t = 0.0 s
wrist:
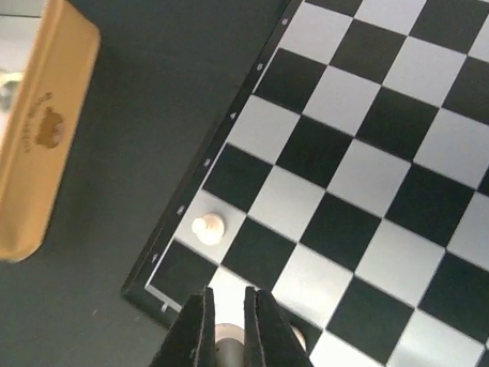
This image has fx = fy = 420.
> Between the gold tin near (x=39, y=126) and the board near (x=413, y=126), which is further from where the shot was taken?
the gold tin
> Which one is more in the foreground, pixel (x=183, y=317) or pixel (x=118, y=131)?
pixel (x=183, y=317)
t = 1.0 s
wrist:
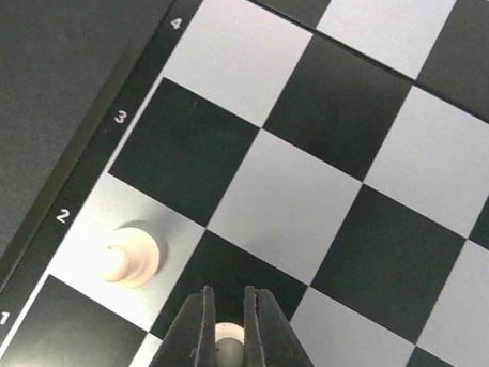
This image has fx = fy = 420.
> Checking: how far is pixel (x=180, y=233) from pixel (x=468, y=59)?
roughly 9.5 cm
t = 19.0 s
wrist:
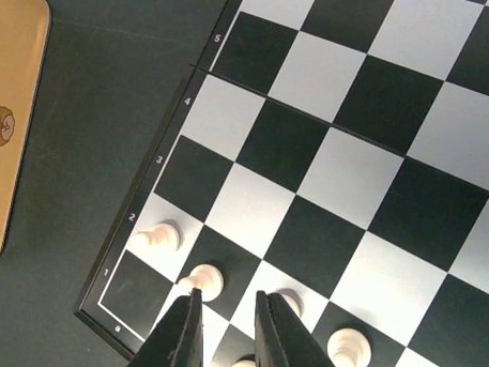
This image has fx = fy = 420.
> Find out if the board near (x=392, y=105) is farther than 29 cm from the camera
no
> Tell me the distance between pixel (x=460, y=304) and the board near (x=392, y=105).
roughly 7.8 cm
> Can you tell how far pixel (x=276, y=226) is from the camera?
roughly 18.0 cm
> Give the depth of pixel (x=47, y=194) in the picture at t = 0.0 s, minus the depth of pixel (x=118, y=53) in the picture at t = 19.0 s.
3.7 cm
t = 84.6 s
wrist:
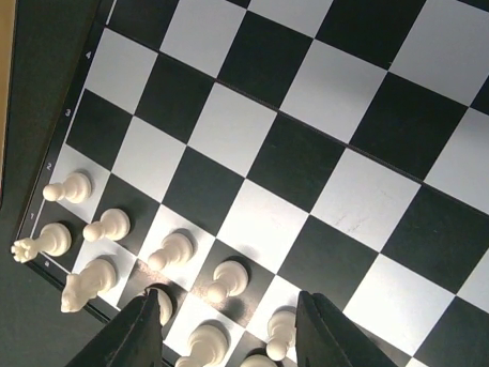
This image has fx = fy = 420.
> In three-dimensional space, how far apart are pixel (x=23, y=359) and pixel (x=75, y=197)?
roughly 13.3 cm
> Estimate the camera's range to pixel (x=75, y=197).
roughly 20.5 cm
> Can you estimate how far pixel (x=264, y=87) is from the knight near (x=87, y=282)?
roughly 12.3 cm
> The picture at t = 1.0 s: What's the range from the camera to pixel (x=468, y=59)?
roughly 12.1 cm
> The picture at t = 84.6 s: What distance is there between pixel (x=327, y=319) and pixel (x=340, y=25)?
roughly 12.5 cm
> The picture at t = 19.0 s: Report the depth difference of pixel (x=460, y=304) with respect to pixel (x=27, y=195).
roughly -9.5 cm
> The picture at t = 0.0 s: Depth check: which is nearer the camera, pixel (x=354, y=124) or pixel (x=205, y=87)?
pixel (x=354, y=124)
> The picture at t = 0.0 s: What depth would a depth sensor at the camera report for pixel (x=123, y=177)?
roughly 27.2 cm
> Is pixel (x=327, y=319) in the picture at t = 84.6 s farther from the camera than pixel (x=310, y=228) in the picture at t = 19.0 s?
no
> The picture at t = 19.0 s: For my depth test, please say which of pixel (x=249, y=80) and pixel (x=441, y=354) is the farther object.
pixel (x=249, y=80)
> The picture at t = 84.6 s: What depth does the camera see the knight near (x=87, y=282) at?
roughly 19.7 cm
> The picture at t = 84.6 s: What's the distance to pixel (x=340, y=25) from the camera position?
roughly 16.5 cm
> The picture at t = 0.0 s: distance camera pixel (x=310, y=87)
roughly 23.8 cm
